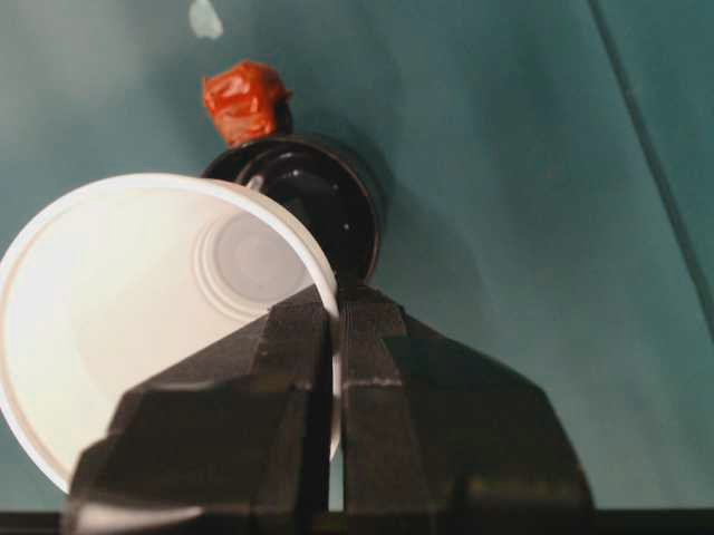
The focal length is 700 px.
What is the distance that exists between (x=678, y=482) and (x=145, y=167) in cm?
29.4

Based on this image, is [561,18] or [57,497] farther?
[57,497]

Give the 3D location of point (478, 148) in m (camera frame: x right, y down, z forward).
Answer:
(0.047, -0.066, 0.304)

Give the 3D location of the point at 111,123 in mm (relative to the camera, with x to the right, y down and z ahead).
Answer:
(-117, -80, 312)

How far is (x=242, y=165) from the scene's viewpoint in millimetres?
268

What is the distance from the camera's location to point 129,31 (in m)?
0.302

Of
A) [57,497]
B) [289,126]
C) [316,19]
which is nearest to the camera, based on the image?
[289,126]

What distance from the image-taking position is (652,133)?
0.976 feet

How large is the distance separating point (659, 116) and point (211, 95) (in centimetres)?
18.7

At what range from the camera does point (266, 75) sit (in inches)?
9.67

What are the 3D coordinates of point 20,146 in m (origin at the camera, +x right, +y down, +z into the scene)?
(-0.161, -0.071, 0.317)

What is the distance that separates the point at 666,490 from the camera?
0.339 metres

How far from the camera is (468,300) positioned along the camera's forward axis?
0.321 meters

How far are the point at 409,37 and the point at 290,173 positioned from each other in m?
0.077

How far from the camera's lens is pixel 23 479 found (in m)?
0.359

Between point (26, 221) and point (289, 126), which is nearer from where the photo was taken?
point (289, 126)

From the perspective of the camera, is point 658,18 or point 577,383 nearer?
point 658,18

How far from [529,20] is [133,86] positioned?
17.4 centimetres

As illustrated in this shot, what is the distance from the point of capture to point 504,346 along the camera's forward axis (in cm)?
32.5

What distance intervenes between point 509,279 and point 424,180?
0.059 m

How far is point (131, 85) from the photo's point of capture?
1.008 ft

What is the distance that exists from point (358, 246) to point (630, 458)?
17.0cm

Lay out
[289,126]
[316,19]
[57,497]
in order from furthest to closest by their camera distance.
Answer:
[57,497], [316,19], [289,126]
